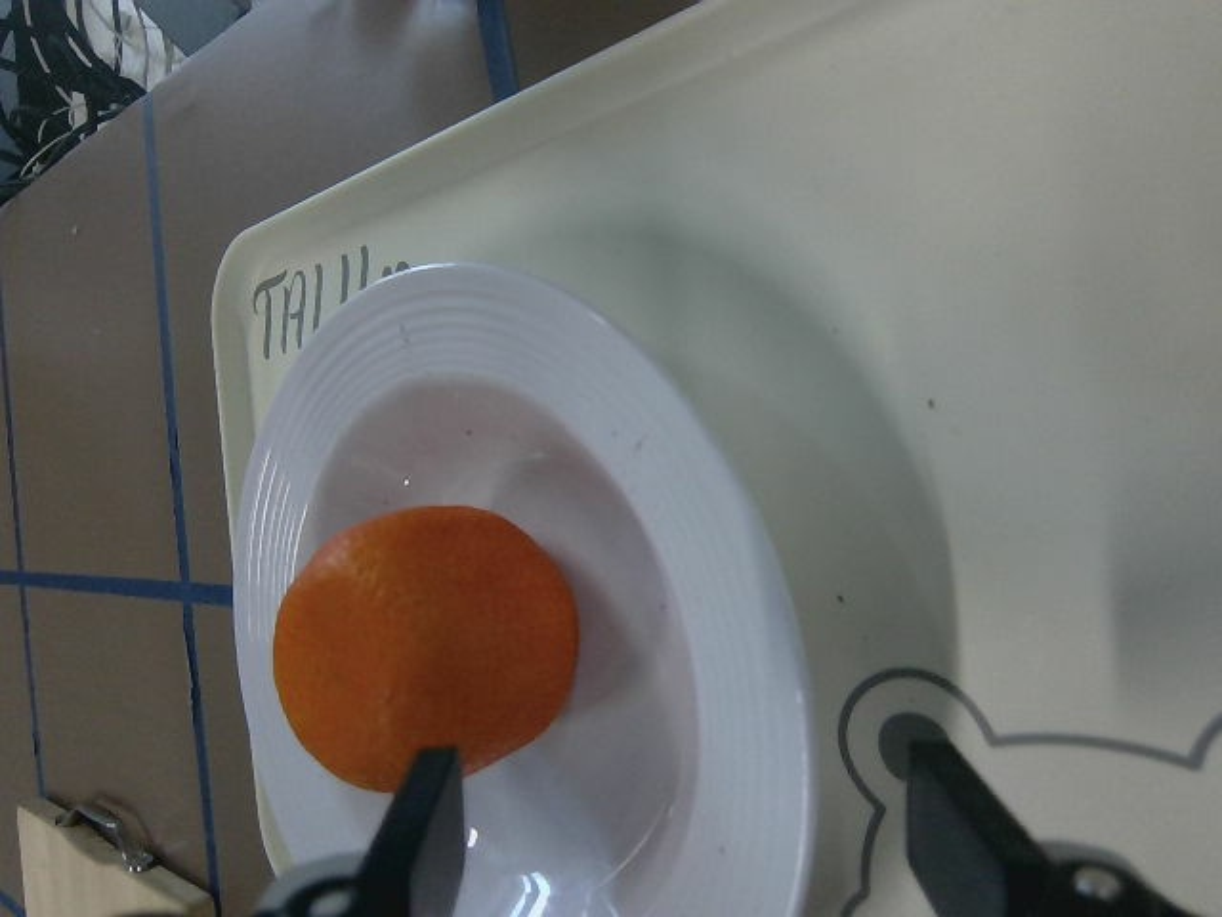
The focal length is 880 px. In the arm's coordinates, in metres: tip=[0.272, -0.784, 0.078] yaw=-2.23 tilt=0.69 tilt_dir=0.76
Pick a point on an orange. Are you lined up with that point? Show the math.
Orange: at (426, 629)
Where the gripper would land, going straight down: (766, 741)
Error right in the picture ~ -0.080 m
Error up in the picture ~ 0.018 m
Picture right, in the arm's axes = (cos(yaw), sin(yaw)) = (cos(-2.23), sin(-2.23)) = (-0.612, -0.790)
Picture up, in the arm's axes = (-sin(yaw), cos(yaw)) = (0.790, -0.612)
Move = error right * picture right + error up * picture up = -0.080 * (-0.612, -0.790) + 0.018 * (0.790, -0.612) = (0.063, 0.052) m
Goal = tip + move = (0.272, -0.784) + (0.063, 0.052) = (0.335, -0.732) m
Length of the move = sqrt(0.063**2 + 0.052**2) = 0.082 m
Lined up (within 0.02 m)? 0.082 >= 0.02, so no
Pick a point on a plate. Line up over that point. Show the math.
Plate: at (464, 383)
Where the gripper would land, going straight down: (766, 741)
Error right in the picture ~ -0.087 m
Error up in the picture ~ 0.080 m
Picture right, in the arm's axes = (cos(yaw), sin(yaw)) = (cos(-2.23), sin(-2.23)) = (-0.612, -0.790)
Picture up, in the arm's axes = (-sin(yaw), cos(yaw)) = (0.790, -0.612)
Move = error right * picture right + error up * picture up = -0.087 * (-0.612, -0.790) + 0.080 * (0.790, -0.612) = (0.116, 0.020) m
Goal = tip + move = (0.272, -0.784) + (0.116, 0.020) = (0.388, -0.764) m
Length of the move = sqrt(0.116**2 + 0.020**2) = 0.118 m
Lined up before the move (within 0.02 m)? 0.118 >= 0.02, so no
